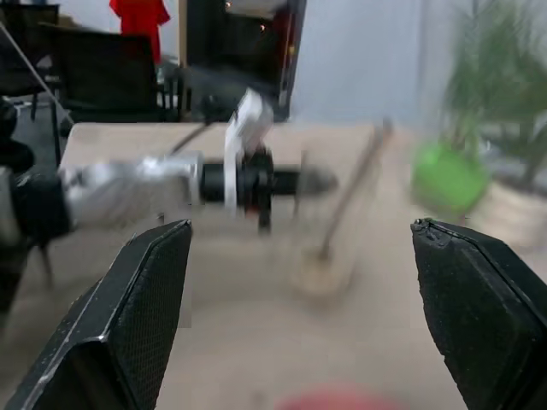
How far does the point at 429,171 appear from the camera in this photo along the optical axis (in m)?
0.443

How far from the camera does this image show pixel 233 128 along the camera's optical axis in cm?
34.6

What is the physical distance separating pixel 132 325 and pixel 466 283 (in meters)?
0.069

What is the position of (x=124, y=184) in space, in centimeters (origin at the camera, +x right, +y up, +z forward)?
(-13.3, 1.8, 30.7)

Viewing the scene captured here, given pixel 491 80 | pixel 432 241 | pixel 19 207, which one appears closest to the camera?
pixel 432 241

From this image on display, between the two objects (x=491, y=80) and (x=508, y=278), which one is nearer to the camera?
(x=508, y=278)

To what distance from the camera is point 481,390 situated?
0.068m

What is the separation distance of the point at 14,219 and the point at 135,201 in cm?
9.3

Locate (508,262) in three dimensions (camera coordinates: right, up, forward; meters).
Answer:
(0.048, -0.012, 0.068)

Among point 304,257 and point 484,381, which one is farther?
point 304,257

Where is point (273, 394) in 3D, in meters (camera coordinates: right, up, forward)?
(0.003, -0.137, 0.241)

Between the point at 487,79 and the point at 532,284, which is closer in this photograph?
the point at 532,284

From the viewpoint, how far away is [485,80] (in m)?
0.380

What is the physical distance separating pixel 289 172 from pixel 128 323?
291 mm

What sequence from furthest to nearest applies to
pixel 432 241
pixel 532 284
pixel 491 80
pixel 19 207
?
pixel 491 80 > pixel 19 207 > pixel 432 241 > pixel 532 284

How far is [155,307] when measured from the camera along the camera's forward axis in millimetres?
72

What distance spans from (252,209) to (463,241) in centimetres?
27.6

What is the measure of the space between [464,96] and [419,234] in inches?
15.26

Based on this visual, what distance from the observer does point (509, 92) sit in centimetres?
36.4

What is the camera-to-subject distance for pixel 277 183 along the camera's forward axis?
33.8 centimetres

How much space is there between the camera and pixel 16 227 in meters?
0.269

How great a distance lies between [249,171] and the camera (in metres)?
0.333
